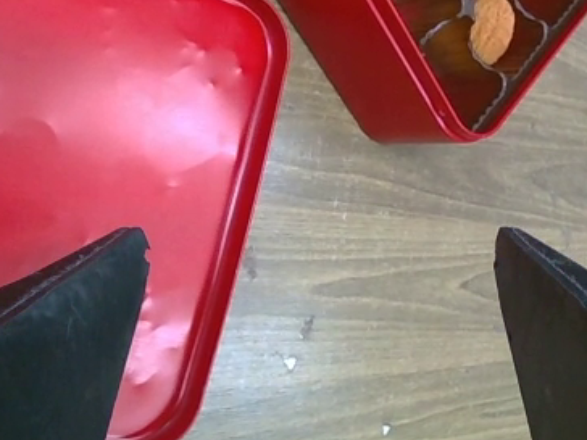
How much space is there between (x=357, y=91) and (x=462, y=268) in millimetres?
123

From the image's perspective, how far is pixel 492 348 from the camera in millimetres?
361

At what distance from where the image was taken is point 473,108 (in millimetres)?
284

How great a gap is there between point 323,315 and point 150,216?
95mm

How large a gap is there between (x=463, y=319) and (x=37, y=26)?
0.832ft

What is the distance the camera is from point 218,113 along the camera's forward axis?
0.854 ft

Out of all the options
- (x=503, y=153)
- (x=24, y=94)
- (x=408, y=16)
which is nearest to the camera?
(x=24, y=94)

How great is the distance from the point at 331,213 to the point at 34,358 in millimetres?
200

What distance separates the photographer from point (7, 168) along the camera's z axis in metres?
0.221

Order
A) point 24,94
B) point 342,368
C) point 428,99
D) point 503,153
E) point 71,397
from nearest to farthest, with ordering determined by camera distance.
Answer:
point 71,397 < point 24,94 < point 428,99 < point 342,368 < point 503,153

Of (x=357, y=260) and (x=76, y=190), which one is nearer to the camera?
(x=76, y=190)

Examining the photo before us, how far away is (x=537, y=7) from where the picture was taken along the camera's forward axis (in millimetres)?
310

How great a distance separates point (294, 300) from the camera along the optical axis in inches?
11.31

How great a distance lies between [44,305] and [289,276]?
0.599 feet

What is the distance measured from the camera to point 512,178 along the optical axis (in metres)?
0.363

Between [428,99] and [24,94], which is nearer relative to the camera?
[24,94]

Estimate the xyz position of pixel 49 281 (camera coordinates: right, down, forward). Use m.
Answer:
(-0.042, 0.010, 0.114)

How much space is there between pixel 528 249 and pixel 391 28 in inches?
5.49

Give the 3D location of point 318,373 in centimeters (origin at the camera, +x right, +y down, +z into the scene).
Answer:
(1.2, 7.0, 29.6)

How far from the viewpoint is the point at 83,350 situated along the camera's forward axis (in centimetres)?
12.2

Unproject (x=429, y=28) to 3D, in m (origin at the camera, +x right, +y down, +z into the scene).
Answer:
(0.063, -0.089, 0.282)

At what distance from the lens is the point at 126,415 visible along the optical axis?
25.0 centimetres
